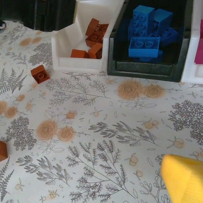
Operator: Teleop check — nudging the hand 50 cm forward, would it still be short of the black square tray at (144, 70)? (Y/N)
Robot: N
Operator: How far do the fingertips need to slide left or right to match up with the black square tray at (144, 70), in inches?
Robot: Just about 4.5 in right.
